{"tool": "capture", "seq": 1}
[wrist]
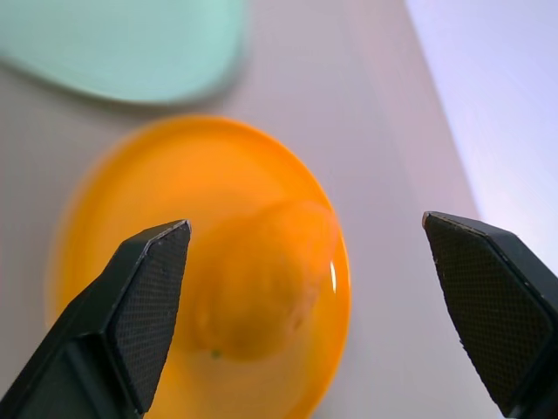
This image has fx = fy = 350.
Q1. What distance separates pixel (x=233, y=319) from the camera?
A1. 16.2cm.

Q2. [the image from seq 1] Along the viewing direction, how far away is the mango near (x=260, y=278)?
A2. 16.8cm.

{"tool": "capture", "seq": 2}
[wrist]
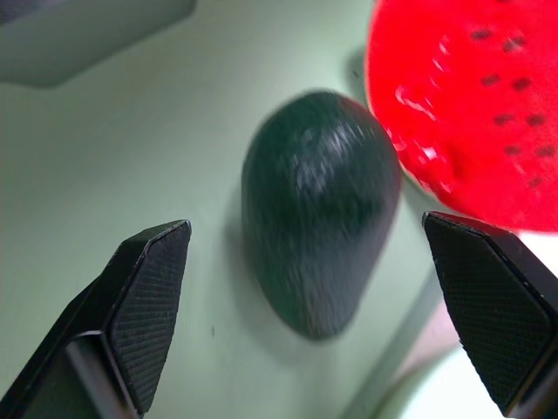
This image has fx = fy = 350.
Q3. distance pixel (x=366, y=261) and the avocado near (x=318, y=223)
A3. 2.5cm.

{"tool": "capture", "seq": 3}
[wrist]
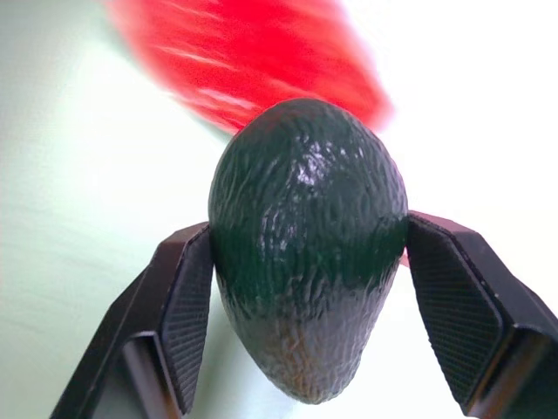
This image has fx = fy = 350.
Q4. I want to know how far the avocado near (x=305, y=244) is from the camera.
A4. 7.0cm.

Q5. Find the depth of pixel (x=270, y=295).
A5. 7.4cm.

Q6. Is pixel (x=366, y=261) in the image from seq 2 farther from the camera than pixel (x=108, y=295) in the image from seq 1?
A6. Yes.

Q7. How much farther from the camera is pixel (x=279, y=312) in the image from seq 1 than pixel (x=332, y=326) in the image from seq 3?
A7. 9.2cm.

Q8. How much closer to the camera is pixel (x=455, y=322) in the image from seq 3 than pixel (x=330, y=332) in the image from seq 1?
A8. 16.2cm.

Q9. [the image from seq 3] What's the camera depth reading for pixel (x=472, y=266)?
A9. 6.8cm.

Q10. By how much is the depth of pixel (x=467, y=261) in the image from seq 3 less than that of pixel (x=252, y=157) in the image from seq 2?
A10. 3.2cm.

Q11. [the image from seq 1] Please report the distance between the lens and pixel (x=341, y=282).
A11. 24.4cm.

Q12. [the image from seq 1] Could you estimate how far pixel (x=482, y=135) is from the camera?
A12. 48.1cm.

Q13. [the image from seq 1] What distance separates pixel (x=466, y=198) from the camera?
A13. 49.7cm.

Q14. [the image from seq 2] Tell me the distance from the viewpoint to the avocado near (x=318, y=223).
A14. 9.7cm.

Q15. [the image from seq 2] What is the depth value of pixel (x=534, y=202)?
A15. 15.2cm.

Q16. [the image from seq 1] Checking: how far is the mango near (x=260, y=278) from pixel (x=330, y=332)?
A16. 9.2cm.

